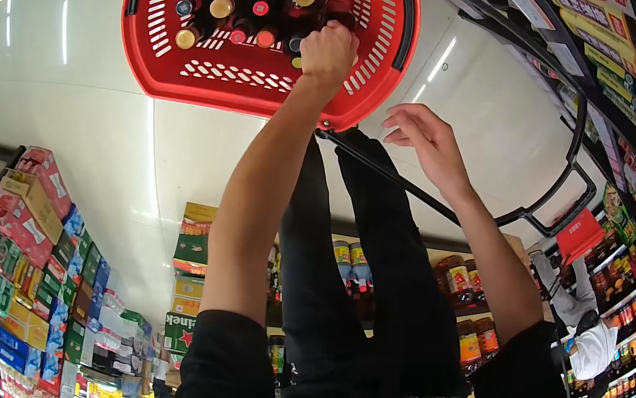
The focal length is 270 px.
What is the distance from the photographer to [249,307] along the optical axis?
0.23 m

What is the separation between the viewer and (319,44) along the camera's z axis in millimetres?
347

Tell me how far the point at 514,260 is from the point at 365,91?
372 millimetres

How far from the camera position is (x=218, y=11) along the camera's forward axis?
35.8 centimetres

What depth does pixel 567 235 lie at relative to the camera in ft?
4.11

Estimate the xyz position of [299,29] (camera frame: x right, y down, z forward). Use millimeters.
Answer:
(-35, -323, 438)

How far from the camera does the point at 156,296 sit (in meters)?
1.76

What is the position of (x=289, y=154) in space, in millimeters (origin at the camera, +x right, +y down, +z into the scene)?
(-33, -51, 302)

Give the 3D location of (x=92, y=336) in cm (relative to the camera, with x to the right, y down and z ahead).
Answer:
(-144.8, 88.6, 108.6)

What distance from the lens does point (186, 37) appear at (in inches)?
14.81

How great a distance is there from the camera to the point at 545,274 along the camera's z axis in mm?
1487

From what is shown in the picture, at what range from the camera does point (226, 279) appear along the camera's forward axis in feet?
0.77

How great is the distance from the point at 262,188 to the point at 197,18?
0.42 metres

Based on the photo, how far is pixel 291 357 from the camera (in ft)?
1.52
